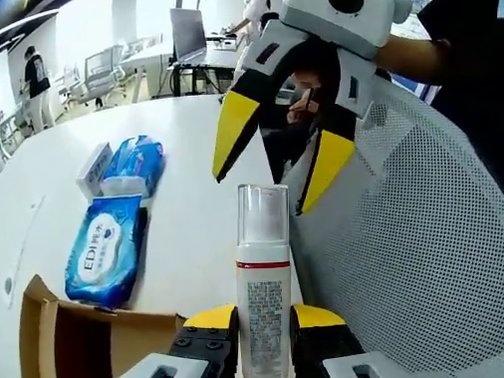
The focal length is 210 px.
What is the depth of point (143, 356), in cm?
18.2
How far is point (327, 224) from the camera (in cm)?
29.1
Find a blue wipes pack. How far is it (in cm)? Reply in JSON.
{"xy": [104, 257], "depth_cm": 22.2}
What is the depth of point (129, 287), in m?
0.230
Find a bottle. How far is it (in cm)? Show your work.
Position in the image: (263, 269)
Edges: (237, 283), (290, 283)
Span in the image = 290 - 237 = 53 px
True span ≈ 2.7 cm
Depth = focal length * true span / span in the image = 210 * 2.7 / 53 = 10.7 cm
